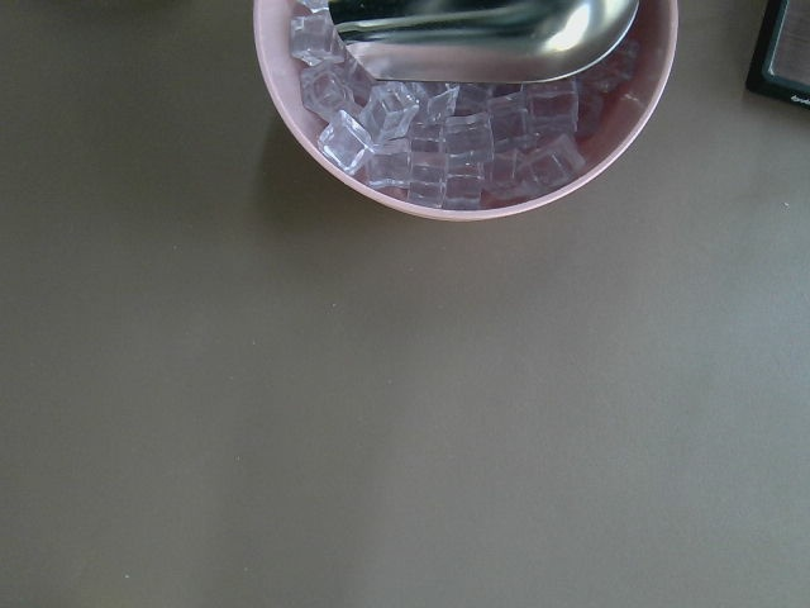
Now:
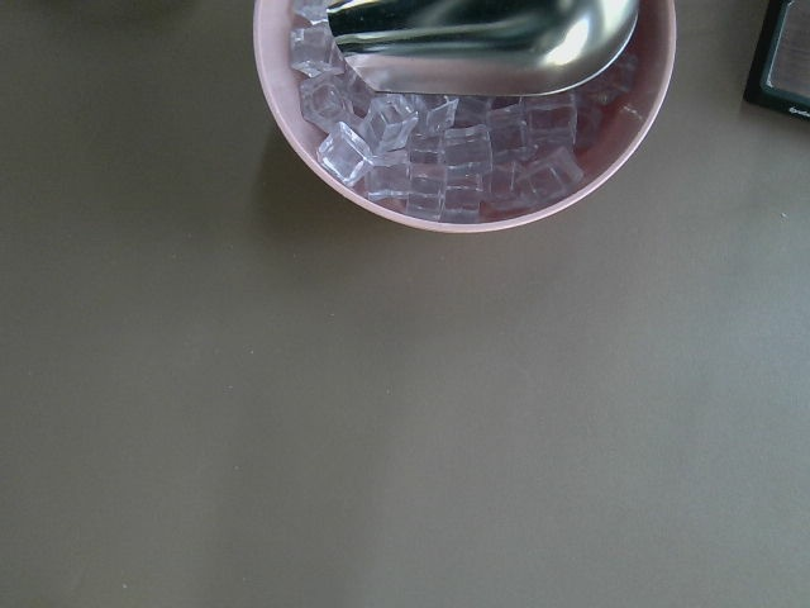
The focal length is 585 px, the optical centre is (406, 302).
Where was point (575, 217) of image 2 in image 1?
[576, 206]
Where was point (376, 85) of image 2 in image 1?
[377, 73]
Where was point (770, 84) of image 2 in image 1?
[772, 72]
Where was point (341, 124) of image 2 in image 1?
[341, 113]
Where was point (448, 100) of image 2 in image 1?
[449, 88]
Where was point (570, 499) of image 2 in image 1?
[572, 489]
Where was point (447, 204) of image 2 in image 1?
[448, 193]
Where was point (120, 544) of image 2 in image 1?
[123, 534]
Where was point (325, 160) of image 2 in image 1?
[326, 148]
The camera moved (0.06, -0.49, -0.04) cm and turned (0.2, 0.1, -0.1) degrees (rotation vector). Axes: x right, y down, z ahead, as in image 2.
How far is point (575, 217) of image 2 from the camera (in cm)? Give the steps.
In image 1: (576, 206)
Lens distortion: small
With the camera's turn undone = (576, 206) rotated by (-0.2, -0.1, 0.1) degrees = (575, 208)
Parallax in y = 208 − 217 = -9 px, too small to triangulate
Estimated depth ≈ 36.6 cm
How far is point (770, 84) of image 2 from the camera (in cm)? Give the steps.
In image 1: (772, 72)
Lens distortion: small
With the camera's turn undone = (772, 72) rotated by (-0.2, -0.1, 0.1) degrees = (770, 75)
Parallax in y = 75 − 84 = -9 px, too small to triangulate
Estimated depth ≈ 36.4 cm
